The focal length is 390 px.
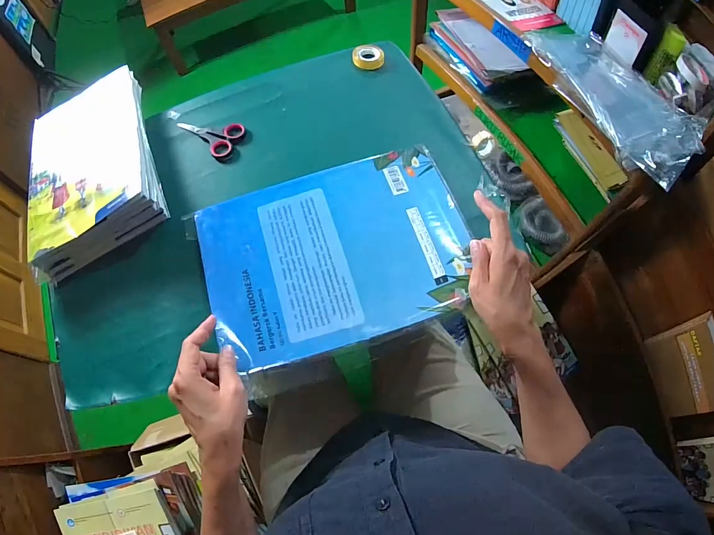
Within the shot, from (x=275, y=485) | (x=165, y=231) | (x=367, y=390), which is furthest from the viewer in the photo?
(x=367, y=390)

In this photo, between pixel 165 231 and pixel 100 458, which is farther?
pixel 100 458

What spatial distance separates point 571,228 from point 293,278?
72.4cm

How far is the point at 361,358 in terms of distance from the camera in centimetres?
67.2

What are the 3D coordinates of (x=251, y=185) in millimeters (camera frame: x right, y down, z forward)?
(-132, -104, 471)

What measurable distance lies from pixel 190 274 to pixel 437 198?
305 mm

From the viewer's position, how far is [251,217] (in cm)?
44.2

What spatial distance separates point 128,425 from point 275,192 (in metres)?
1.056

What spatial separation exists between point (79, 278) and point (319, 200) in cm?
34.0

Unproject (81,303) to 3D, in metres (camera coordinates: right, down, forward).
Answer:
(-0.356, 0.051, 0.415)

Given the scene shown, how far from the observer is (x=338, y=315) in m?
0.404

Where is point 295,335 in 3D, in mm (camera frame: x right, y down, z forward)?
(-63, 71, 396)

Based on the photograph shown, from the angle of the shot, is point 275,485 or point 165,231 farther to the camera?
point 275,485

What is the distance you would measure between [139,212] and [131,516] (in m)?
0.449

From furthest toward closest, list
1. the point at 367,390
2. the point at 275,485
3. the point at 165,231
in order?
the point at 367,390 > the point at 275,485 > the point at 165,231

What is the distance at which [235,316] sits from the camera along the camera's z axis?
0.401 metres

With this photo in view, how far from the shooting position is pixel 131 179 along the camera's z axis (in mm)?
402

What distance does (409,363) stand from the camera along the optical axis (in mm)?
585

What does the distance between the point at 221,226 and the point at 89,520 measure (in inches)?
20.00

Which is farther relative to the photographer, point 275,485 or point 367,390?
point 367,390

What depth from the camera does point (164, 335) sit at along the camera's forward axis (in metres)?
0.404

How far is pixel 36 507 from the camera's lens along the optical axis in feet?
1.572

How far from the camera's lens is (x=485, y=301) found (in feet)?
1.173
